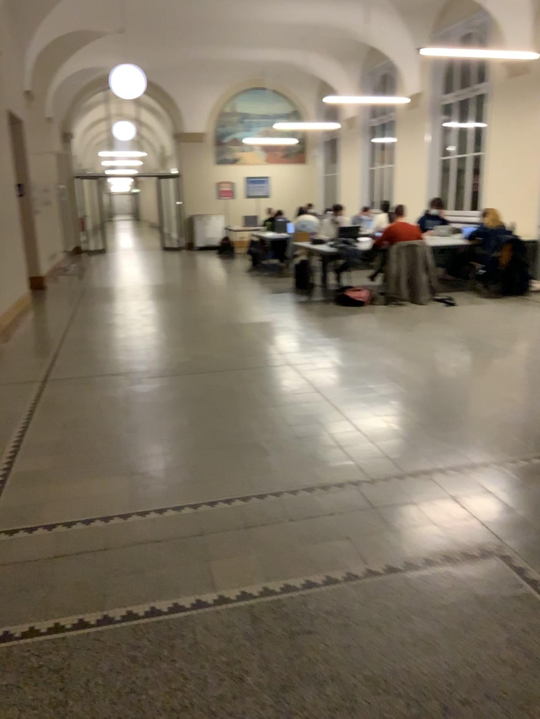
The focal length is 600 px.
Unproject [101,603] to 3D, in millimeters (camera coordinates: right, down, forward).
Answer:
(-599, 903, 2154)

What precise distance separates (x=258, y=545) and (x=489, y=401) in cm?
234

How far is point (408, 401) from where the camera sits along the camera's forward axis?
4215 millimetres

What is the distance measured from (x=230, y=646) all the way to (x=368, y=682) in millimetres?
449

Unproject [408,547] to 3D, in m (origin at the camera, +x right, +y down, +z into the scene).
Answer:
(0.57, 0.81, 2.48)

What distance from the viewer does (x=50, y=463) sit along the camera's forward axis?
3.32 meters

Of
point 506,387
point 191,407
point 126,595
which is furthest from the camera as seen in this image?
point 506,387

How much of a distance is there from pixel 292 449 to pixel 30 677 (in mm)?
1895

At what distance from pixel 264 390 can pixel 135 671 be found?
278 centimetres

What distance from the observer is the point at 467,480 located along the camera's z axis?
3043mm

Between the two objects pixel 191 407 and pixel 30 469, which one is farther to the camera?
pixel 191 407

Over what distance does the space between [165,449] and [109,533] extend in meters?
0.89

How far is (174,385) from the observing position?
15.2 feet

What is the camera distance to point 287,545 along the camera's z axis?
2.51 metres

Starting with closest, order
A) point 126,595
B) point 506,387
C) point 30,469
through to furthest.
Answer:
1. point 126,595
2. point 30,469
3. point 506,387

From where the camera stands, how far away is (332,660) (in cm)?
188

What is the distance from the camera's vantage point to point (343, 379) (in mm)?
4742

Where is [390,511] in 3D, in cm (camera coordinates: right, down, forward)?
(56, 73, 277)

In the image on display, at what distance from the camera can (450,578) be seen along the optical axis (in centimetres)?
228

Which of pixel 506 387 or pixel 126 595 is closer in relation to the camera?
pixel 126 595

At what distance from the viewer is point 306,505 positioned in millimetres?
2838

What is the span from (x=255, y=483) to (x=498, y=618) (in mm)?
1340
